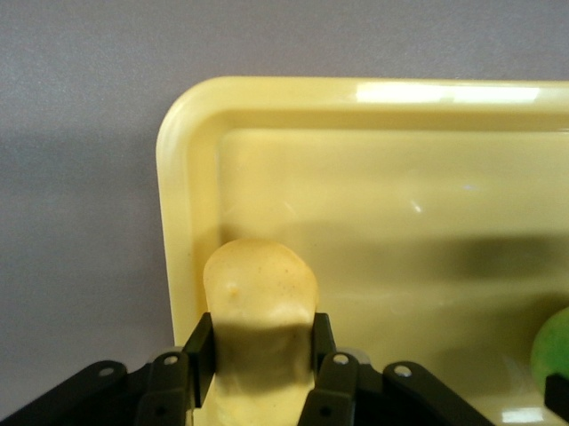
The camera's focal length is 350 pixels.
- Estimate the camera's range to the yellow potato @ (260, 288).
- ~12.5 cm
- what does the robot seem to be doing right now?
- it seems to be picking up or putting down an object with its gripper.
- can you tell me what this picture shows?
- a black gripper is around a pale yellow, potato-like object in a shiny yellow tray on a grey surface, with part of a green object at the right edge.
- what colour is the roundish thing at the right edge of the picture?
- bright green
